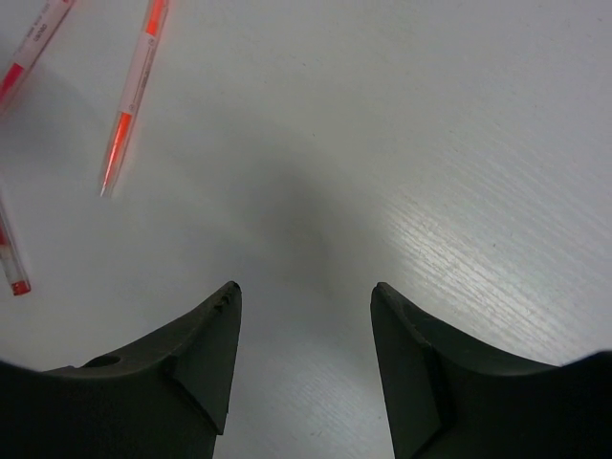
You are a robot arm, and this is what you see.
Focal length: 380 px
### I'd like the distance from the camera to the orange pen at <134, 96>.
22.5 cm, roughly.

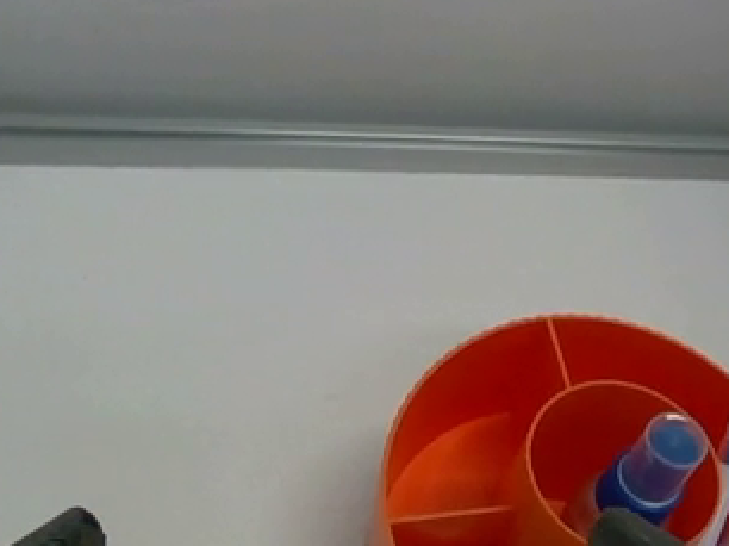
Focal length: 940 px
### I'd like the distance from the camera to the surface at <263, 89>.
55.0 cm, roughly.

